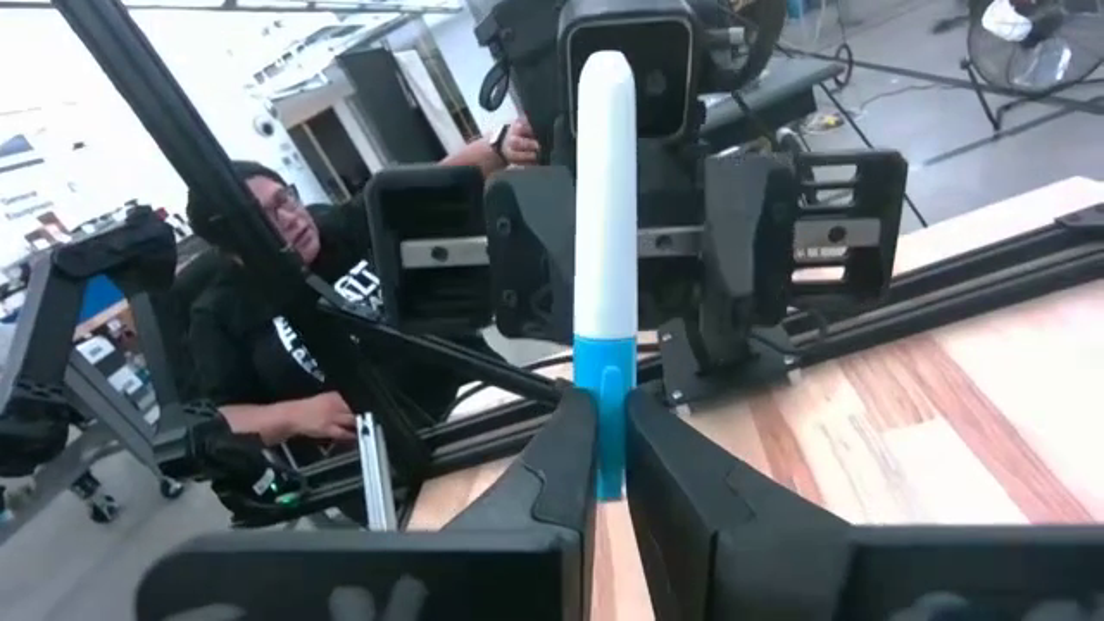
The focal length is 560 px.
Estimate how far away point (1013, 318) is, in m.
0.465
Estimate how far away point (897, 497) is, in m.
0.377
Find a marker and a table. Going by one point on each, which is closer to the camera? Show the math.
Marker: pixel (602, 225), depth ≈ 10.1 cm
Table: pixel (897, 414), depth ≈ 43.3 cm
Comparison: 10.1 < 43.3
Answer: marker
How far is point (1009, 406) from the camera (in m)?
0.398
